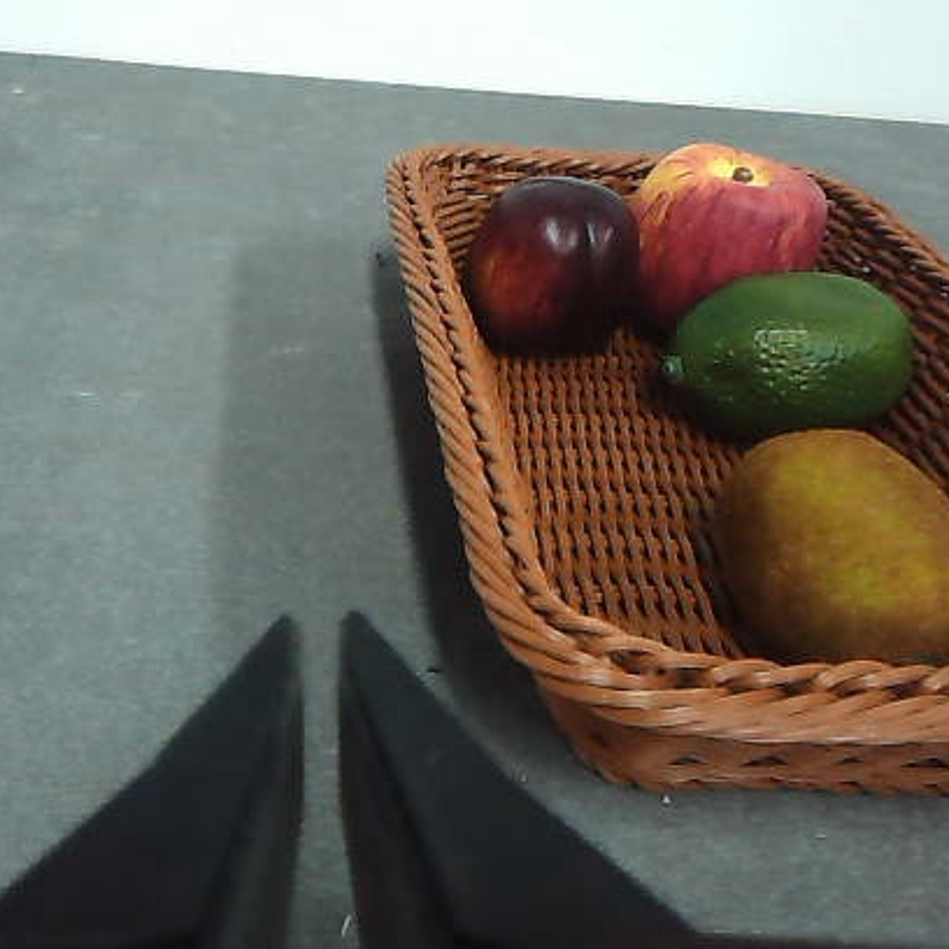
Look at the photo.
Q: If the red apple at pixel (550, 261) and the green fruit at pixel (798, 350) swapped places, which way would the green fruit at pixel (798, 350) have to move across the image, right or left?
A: left
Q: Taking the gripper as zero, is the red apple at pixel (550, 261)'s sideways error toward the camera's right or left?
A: right
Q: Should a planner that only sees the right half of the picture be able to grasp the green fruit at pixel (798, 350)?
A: yes
